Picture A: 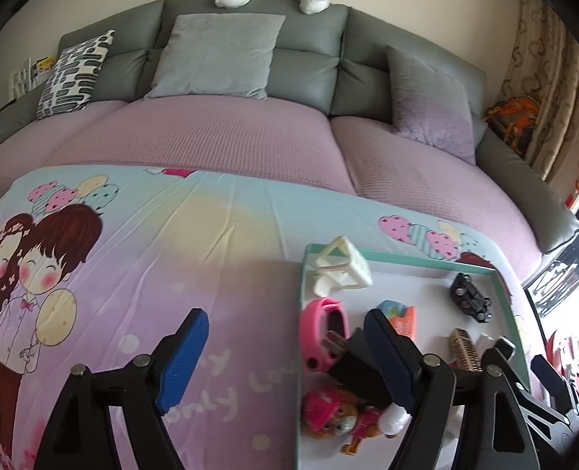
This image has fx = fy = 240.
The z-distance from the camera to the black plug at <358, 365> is thirteen centimetres.
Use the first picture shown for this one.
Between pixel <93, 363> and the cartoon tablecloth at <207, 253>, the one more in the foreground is pixel <93, 363>.
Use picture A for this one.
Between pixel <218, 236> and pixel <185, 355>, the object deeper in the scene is pixel <218, 236>.
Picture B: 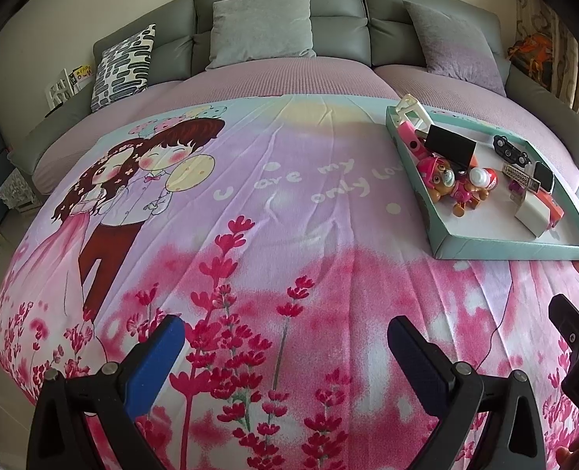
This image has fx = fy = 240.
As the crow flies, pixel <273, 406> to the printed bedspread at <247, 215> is fifteen centimetres.
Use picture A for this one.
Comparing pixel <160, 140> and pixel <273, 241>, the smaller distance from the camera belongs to pixel <273, 241>.
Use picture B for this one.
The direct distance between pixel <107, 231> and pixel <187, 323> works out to seventeen centimetres.
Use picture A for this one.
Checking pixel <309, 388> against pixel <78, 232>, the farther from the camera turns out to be pixel <78, 232>.
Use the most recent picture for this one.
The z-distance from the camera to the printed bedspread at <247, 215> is twenty-one centimetres.
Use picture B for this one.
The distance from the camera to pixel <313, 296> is fifteen centimetres.
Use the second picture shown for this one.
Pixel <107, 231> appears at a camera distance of twenty-one centimetres.
